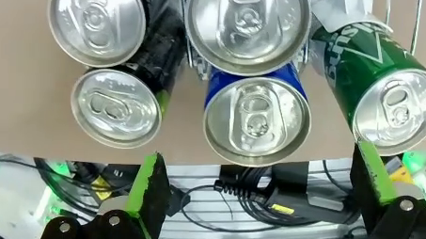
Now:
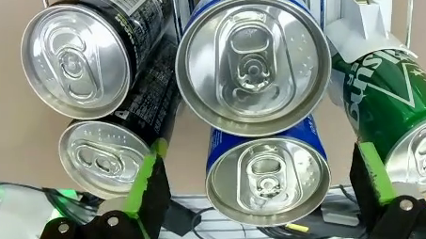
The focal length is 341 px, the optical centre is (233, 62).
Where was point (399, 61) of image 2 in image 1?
[373, 31]
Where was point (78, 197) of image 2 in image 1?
[71, 174]
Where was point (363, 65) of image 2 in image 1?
[342, 34]
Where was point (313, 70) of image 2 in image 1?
[296, 20]
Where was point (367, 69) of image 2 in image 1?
[345, 37]
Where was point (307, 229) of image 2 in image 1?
[292, 211]
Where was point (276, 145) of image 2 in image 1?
[265, 86]
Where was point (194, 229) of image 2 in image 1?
[183, 209]
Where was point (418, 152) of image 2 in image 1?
[387, 103]
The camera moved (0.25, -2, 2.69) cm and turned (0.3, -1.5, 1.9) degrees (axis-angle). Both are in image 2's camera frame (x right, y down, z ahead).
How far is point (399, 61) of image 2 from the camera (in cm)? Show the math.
In image 1: (373, 31)
Lens distortion: too large to triangulate
Depth by eye ≈ 16.7 cm
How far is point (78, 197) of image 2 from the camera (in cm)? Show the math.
In image 1: (71, 174)
Lens distortion: too large to triangulate
Depth by eye ≈ 50.4 cm
